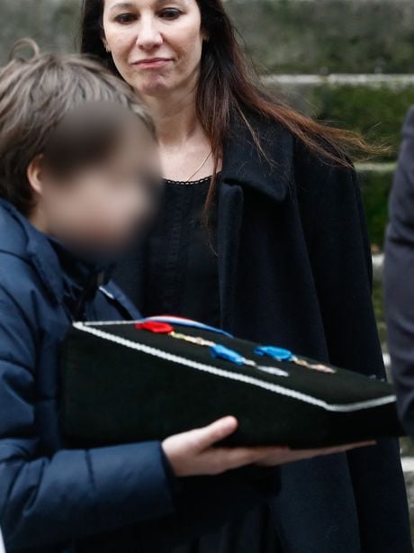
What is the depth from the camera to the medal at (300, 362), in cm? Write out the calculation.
Opposite edges: (255, 349), (336, 370)
Real size parallel to the image plane ≈ 10.1 cm
Size in the image = √((336 − 255)² + (370 − 349)²) = 84 px
Focal length ≈ 4620 px
Distance from the camera = focal length × real size / size in the image = 4620 × 10.1 / 84 = 555.5 cm
